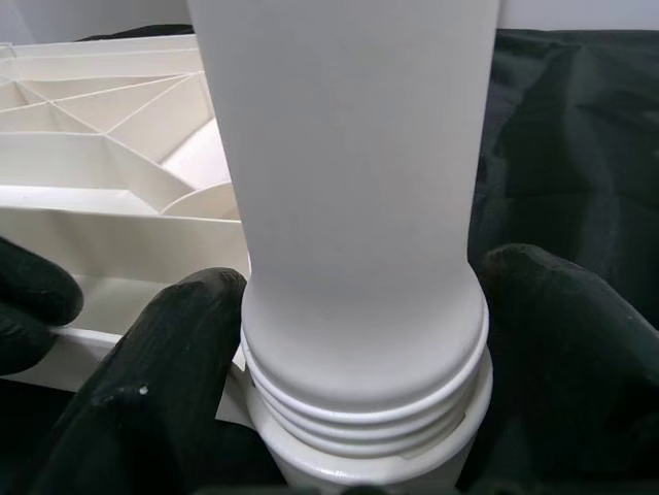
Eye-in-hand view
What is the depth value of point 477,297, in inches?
3 in, roughly.
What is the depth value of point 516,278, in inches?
3 in, roughly.
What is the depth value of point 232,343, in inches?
3 in, roughly.
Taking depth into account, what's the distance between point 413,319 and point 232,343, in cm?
~4 cm
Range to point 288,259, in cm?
Its depth is about 6 cm.
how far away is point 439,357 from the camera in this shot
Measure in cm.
I'd estimate 7 cm.
